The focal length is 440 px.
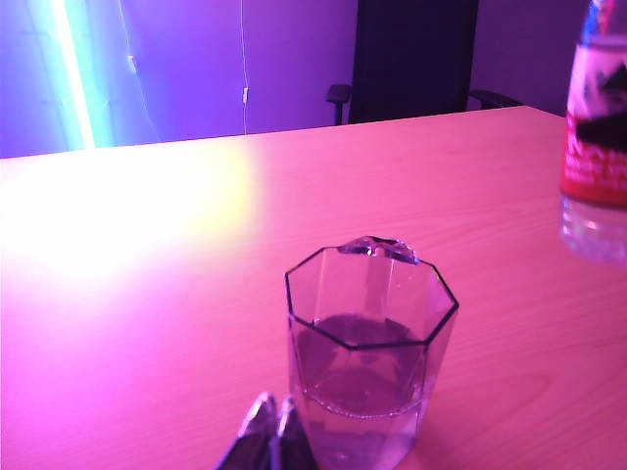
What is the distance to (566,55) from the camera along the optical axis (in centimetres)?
228.1

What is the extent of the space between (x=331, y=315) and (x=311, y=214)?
0.243 m

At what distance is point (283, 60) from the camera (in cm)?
184.0

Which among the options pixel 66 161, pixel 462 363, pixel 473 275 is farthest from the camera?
pixel 66 161

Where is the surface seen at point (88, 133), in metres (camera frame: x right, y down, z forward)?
(-0.874, -0.385, 1.677)

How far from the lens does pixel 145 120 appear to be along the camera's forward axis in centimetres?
173.7

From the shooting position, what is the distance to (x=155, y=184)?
1.802ft

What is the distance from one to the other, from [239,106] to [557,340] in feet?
5.654

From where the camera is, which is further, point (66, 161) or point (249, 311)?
point (66, 161)

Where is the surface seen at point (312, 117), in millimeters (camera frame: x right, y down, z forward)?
(-44, -536, 1996)

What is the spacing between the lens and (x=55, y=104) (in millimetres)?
1588

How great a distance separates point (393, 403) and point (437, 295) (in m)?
0.054

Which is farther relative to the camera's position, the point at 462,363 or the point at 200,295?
the point at 200,295

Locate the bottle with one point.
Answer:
[597, 147]

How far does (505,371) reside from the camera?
11.80 inches

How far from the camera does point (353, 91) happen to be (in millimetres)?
1777

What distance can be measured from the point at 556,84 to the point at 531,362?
2.475 metres

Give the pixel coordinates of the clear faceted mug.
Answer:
(367,363)

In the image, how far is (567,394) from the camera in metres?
0.284
